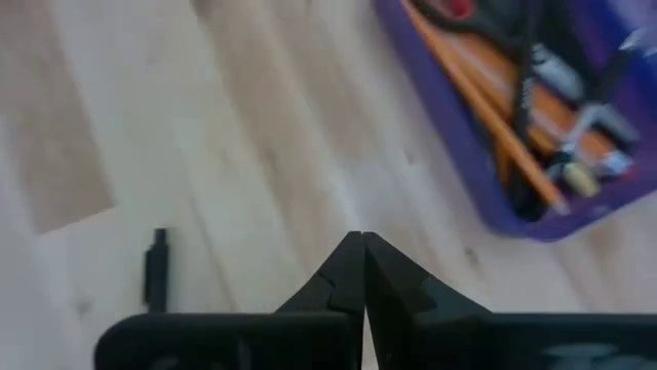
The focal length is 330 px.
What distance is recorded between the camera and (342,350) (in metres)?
0.036

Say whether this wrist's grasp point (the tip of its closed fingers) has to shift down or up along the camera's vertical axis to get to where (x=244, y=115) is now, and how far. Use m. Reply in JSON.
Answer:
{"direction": "up", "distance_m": 0.066}

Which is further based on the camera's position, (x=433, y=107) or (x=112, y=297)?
(x=433, y=107)

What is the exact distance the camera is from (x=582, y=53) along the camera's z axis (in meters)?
0.239

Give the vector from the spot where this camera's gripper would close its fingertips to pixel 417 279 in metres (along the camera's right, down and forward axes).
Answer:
(0.009, 0.001, -0.037)

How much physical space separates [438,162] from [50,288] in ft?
0.808

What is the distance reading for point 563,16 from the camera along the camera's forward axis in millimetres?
242

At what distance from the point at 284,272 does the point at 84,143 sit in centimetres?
14.8

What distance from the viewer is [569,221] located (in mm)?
194

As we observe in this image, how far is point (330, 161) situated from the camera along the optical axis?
0.218 metres

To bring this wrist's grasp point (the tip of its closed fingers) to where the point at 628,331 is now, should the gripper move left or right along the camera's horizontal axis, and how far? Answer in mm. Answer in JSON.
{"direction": "right", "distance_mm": 21}

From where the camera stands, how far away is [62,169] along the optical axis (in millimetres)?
200

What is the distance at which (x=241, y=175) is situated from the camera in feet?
0.691

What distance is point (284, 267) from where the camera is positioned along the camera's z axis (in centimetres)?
20.2

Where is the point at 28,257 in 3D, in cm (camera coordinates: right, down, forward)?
(-17.2, 4.0, 18.9)

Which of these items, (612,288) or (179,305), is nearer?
(179,305)

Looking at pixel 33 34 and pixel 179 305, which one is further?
pixel 33 34

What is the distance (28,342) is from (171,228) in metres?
0.094

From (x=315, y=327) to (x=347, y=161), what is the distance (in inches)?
7.38

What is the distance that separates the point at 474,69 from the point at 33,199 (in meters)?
0.286

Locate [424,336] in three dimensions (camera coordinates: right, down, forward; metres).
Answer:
(0.015, 0.024, 0.053)

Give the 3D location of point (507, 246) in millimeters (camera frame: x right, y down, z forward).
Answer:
(118, 39, 219)

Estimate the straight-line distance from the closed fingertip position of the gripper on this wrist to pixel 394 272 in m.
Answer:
0.034

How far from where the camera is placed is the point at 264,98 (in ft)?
0.730

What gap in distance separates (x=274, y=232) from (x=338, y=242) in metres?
0.040
